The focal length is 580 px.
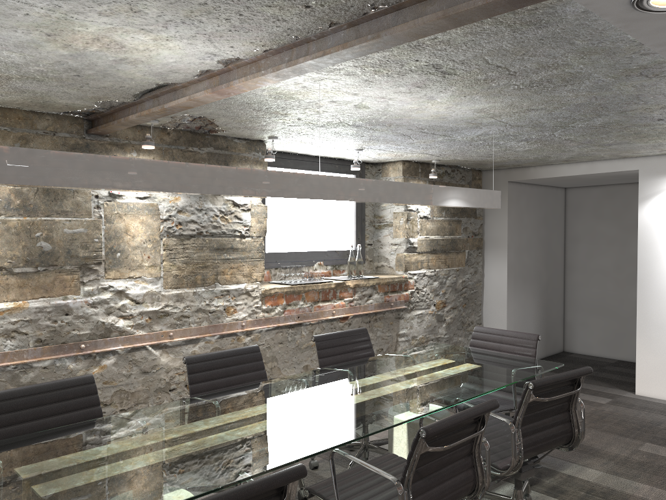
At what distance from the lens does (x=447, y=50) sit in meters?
2.12

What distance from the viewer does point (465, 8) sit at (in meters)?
1.50

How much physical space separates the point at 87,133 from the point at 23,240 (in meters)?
0.72

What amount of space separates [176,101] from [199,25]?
0.79 m

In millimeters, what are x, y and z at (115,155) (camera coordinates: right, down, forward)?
(-1314, -572, 3485)

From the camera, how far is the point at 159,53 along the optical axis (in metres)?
2.16

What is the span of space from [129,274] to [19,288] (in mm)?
621

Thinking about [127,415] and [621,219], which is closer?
[127,415]

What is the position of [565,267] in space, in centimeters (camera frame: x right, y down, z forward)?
(285, 22, 708)

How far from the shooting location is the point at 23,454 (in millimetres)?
2013

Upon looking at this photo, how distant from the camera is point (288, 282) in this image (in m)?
4.54

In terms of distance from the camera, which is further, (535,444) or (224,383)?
(224,383)

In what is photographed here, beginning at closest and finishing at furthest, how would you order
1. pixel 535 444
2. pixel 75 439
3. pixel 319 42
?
pixel 319 42
pixel 75 439
pixel 535 444

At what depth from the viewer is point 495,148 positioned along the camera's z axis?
461 centimetres

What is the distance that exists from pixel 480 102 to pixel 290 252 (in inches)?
93.3

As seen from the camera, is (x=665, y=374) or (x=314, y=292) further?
(x=665, y=374)

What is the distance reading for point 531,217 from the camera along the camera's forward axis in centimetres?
648

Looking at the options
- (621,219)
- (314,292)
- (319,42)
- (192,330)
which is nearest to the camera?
(319,42)

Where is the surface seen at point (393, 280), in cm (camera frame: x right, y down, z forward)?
(55, 28, 525)

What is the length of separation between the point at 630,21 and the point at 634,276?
5766mm

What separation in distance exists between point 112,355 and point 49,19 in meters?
2.22

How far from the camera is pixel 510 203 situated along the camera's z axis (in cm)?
615

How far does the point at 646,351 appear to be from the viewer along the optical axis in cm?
516
